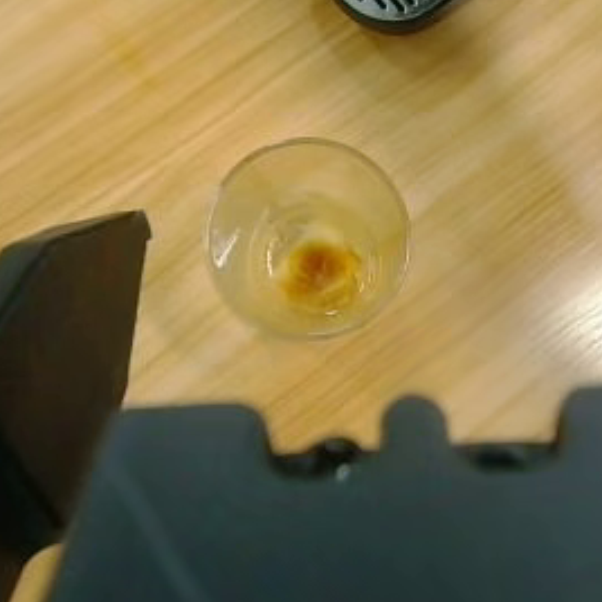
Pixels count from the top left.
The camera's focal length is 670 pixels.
Tell me the distance from the viewpoint to the tumbler at pixel column 308, row 236. I need it in centimeters. Answer in JSON.
Answer:
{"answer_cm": 31.4}
Would a 20 centimetres slot accommodate the tumbler at pixel column 308, row 236 widthwise? Answer in JSON.
Answer:
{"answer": true}
